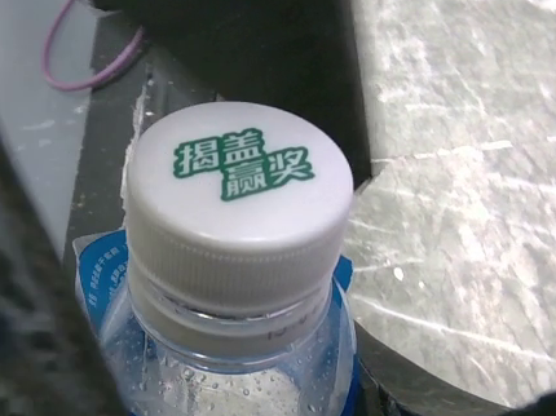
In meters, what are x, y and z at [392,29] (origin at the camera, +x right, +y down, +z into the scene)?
(0.090, -0.140, 0.415)

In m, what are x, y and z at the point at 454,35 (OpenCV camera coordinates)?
(0.132, -0.129, 0.397)

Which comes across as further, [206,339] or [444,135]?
[444,135]

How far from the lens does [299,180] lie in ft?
0.205

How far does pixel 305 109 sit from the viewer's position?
0.090 metres

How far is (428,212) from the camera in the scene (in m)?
0.339

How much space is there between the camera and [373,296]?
0.322 m

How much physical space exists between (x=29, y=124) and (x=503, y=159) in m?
0.403

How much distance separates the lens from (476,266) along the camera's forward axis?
1.036 ft

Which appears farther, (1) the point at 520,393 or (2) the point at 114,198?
(2) the point at 114,198

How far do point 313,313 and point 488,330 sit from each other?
26.2 cm

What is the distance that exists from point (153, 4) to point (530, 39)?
1.177ft

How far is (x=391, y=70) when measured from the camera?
397mm

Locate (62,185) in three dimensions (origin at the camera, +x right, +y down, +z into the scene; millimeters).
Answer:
(-183, -19, 424)

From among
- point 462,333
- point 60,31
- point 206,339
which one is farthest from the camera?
point 60,31

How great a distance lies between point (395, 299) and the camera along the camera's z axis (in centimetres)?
31.9

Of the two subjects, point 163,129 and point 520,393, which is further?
point 520,393

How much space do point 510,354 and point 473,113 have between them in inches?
6.56

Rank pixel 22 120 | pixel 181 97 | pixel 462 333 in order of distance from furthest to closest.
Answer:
pixel 22 120 > pixel 181 97 > pixel 462 333

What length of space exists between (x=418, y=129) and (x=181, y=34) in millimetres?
298

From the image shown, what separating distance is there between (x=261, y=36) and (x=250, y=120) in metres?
0.025

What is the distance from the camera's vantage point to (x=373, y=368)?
3.47 inches

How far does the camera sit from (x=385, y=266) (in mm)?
329
